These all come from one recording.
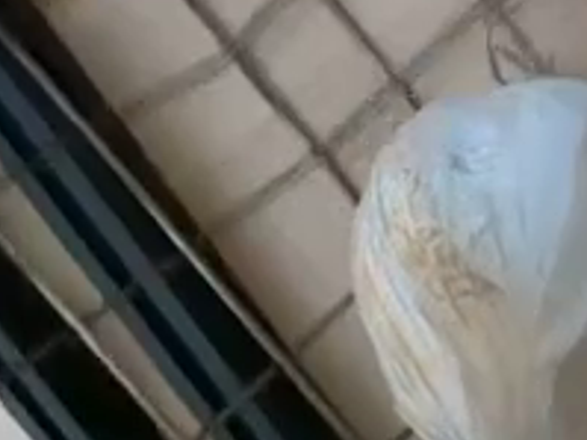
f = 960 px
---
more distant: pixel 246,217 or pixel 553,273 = Pixel 246,217
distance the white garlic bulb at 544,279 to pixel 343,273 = 14 cm
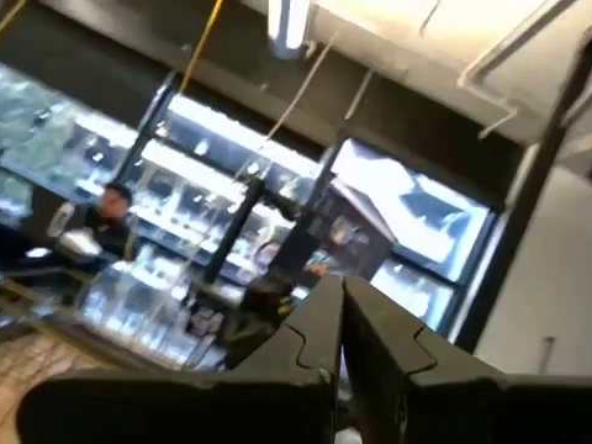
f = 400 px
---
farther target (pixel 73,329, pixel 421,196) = Pixel 421,196
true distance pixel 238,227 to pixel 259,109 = 194 cm
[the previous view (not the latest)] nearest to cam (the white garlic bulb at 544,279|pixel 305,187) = The white garlic bulb at 544,279
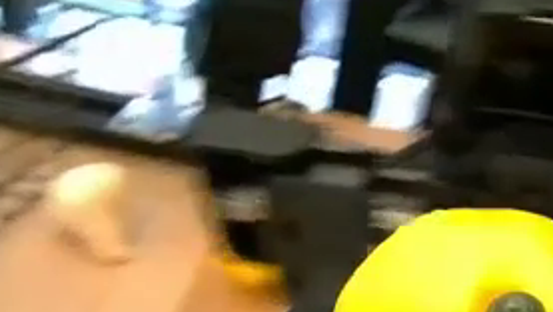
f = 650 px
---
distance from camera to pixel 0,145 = 56 cm
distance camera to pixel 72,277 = 43 cm
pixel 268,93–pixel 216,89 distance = 4 cm
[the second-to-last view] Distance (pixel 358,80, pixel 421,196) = 98 cm
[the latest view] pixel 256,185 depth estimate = 18 cm
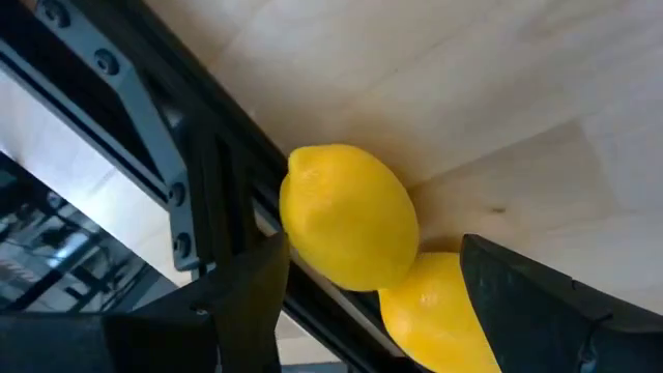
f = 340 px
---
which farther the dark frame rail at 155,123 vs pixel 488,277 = The dark frame rail at 155,123
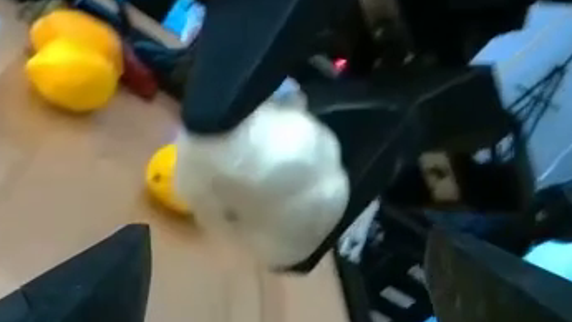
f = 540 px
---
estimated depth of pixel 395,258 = 66 cm
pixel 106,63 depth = 40 cm
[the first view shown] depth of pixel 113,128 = 24 cm
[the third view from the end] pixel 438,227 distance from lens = 8 cm
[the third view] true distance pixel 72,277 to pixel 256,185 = 29 cm
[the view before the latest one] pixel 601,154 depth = 12 cm
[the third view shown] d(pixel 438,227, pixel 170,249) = 40 cm
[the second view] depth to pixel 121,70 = 286 cm
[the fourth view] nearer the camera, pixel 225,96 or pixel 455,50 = Pixel 455,50
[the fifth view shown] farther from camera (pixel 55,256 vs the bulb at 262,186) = Pixel 55,256
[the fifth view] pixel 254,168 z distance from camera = 10 cm
